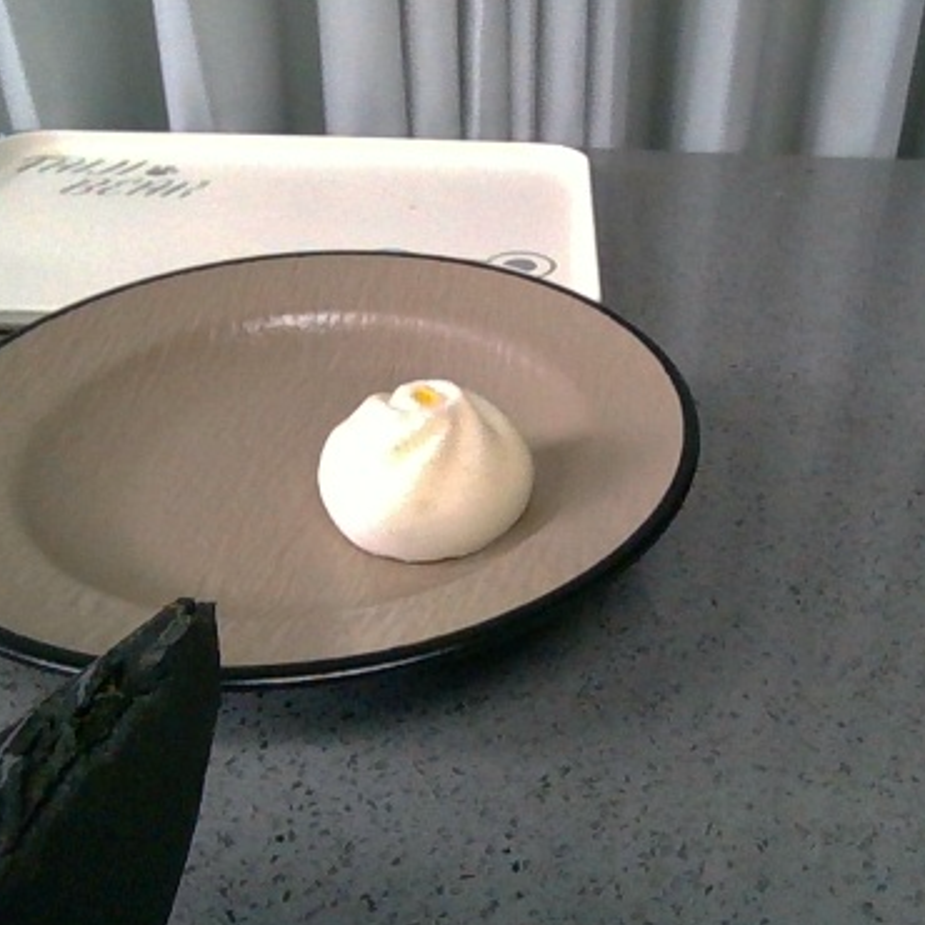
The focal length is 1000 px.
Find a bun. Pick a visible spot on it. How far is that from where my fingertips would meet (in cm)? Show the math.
Where the fingertips would meet: at (599, 630), depth ~ 10.0 cm
Bun: at (428, 471), depth ~ 25.4 cm
Ahead = object depth - fingertip depth = 25.4 - 10.0 = 15.4 cm
Right of the fingertips ~ -3.1 cm
Down from the fingertips ~ -0.6 cm
Straight-line distance = sqrt(ahead**2 + right**2 + down**2) = sqrt(15.4**2 + (-3.1)**2 + (-0.6)**2) = 15.7 cm
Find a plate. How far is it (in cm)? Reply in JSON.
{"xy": [96, 471], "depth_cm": 29.6}
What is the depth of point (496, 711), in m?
0.253
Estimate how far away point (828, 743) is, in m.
0.245
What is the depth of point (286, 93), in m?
0.724
